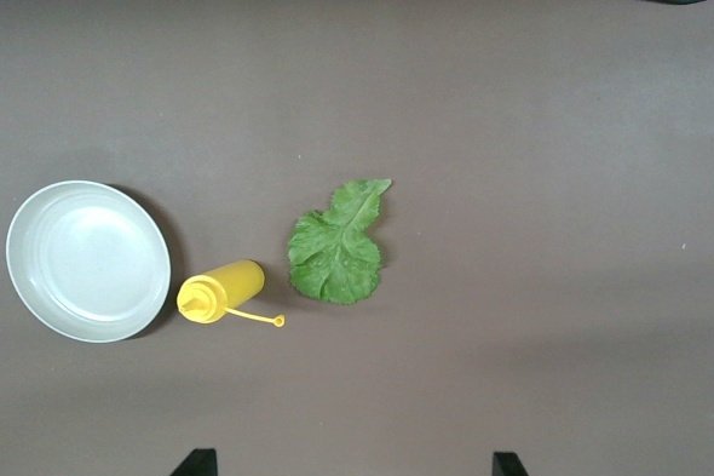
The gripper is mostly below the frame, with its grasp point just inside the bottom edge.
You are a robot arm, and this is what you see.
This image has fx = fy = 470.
[request] Looking at the gripper, is the yellow squeeze bottle off to its left or its right?
[reply] left
[request] in my own camera frame should I move up or down so I'm pointing straight at the yellow squeeze bottle
[reply] up
[request] What's the approach-axis offset to the yellow squeeze bottle from the fingertips?
[reply] 0.287 m
